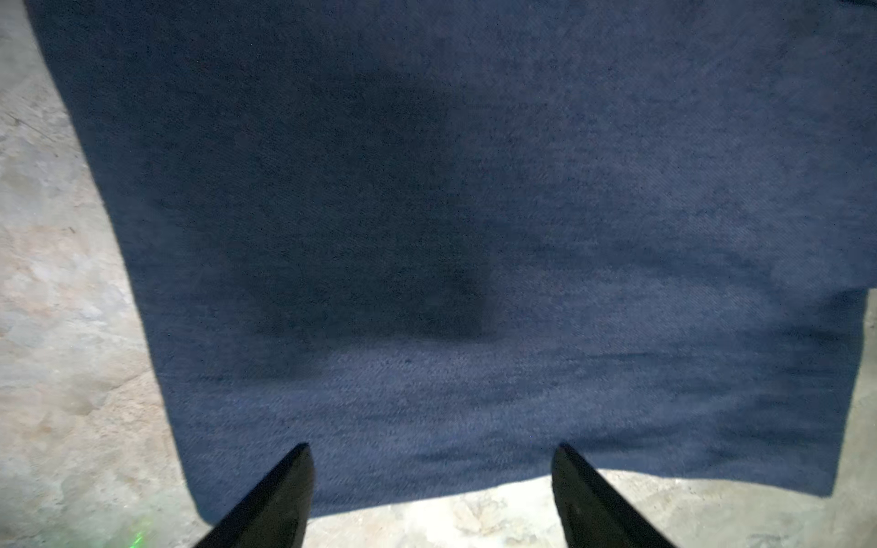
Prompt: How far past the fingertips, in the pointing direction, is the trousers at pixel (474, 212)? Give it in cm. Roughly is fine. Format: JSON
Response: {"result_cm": 5}

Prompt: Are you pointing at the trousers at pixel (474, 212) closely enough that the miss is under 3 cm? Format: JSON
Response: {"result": false}

